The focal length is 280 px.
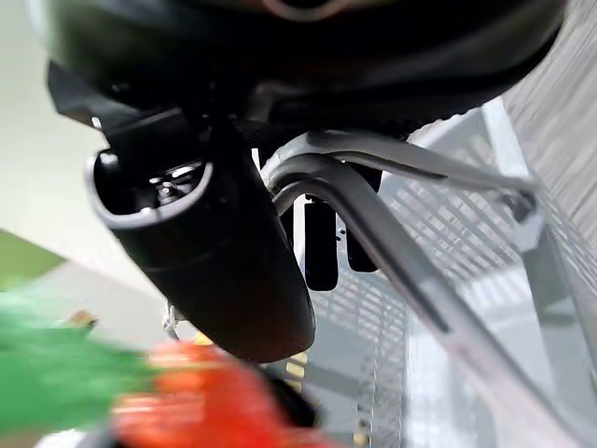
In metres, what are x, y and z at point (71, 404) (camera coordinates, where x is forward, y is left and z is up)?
(0.149, 0.122, -0.092)

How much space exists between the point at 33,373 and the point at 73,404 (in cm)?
2.7

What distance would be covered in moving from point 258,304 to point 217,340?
0.061 ft

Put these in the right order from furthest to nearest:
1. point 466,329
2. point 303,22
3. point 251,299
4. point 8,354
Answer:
1. point 8,354
2. point 466,329
3. point 251,299
4. point 303,22

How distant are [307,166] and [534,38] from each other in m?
0.05

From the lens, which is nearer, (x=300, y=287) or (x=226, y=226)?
(x=226, y=226)

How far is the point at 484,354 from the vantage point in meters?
0.09

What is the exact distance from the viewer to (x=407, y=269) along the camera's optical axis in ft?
0.27

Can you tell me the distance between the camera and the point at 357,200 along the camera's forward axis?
0.08 m

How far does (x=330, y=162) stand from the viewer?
81 millimetres

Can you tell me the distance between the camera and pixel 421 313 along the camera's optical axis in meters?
0.09

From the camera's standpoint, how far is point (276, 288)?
67 mm

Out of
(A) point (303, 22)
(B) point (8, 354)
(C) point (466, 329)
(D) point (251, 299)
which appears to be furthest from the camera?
(B) point (8, 354)

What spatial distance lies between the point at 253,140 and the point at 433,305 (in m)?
0.07

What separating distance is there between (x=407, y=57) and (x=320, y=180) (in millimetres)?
40

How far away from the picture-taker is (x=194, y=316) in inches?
2.68

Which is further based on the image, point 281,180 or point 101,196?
point 281,180

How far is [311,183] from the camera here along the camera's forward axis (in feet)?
0.27

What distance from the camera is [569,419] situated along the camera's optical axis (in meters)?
0.14

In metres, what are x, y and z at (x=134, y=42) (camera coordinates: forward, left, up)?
(0.039, 0.023, 0.027)

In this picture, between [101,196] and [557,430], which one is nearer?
[101,196]

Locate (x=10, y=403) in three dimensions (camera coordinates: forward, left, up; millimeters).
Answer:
(136, 143, -85)
